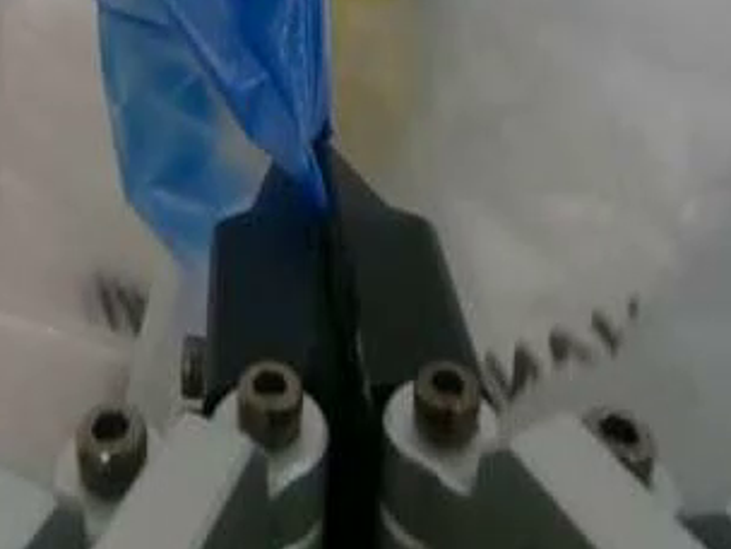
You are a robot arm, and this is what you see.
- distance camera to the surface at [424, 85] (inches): 16.3
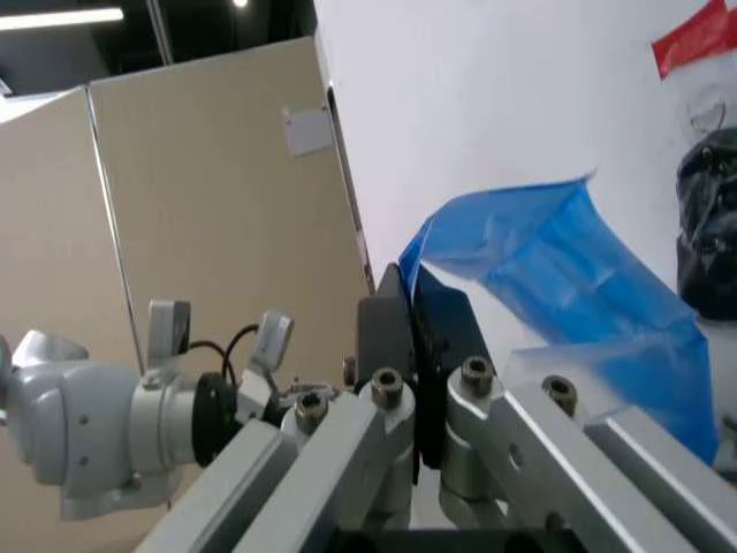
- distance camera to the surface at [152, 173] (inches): 83.0
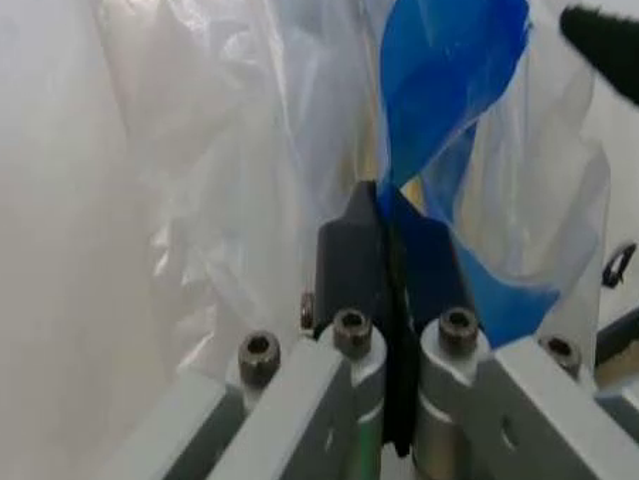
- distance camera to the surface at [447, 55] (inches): 4.3
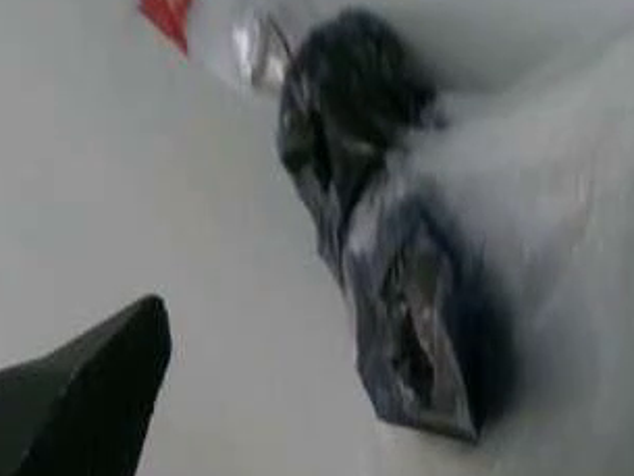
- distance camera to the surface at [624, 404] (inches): 6.6
